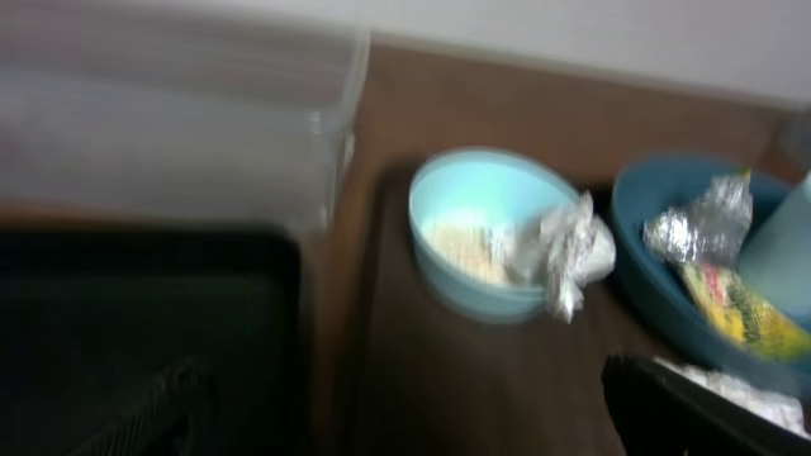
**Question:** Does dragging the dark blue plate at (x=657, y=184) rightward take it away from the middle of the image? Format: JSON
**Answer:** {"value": "yes"}

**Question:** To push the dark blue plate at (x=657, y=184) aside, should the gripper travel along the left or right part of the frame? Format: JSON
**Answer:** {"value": "right"}

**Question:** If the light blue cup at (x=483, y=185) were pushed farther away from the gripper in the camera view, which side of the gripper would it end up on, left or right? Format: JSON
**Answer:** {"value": "right"}

